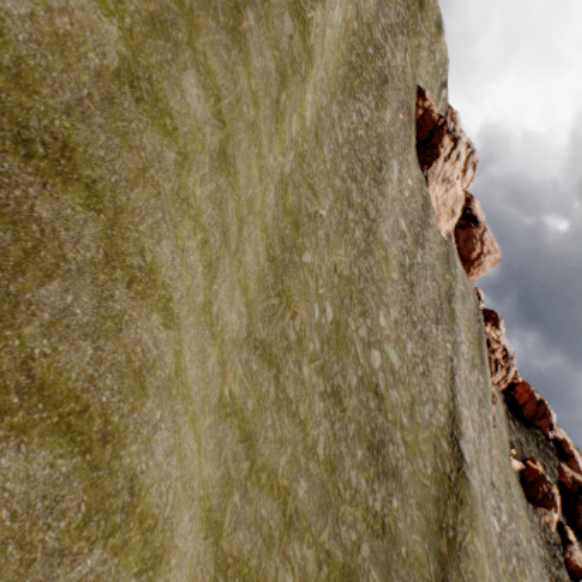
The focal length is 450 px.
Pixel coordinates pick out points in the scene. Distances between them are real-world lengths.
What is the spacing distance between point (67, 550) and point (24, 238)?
528 centimetres

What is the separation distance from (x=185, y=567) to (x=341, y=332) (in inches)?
606

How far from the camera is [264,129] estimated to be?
60.0 feet

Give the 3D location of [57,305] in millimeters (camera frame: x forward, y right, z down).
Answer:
(8453, -4142, 226)

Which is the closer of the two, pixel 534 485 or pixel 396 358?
pixel 396 358

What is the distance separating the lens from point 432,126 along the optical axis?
5055cm

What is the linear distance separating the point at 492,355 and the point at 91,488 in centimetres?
5474

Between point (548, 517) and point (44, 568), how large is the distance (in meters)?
62.2

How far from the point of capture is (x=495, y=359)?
54.8m

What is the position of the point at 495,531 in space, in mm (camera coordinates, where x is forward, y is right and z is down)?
(40402, 18134, 21107)

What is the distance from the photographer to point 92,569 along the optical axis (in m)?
8.57

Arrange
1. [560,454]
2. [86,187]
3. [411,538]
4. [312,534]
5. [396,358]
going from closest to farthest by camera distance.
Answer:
1. [86,187]
2. [312,534]
3. [411,538]
4. [396,358]
5. [560,454]

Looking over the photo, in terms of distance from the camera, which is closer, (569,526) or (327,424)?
(327,424)

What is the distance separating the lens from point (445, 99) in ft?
225

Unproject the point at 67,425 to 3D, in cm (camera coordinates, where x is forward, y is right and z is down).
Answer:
(822, -378, 226)

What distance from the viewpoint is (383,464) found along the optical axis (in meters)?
25.6

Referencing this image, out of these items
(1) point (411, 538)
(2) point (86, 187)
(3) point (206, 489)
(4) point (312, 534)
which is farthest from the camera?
(1) point (411, 538)

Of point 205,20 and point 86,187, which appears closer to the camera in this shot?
point 86,187

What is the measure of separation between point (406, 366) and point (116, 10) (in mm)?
27701

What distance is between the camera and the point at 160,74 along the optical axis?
38.5 feet

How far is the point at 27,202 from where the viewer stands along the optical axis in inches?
332

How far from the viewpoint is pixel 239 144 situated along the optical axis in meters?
15.7

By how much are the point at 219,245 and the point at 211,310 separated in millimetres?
2051
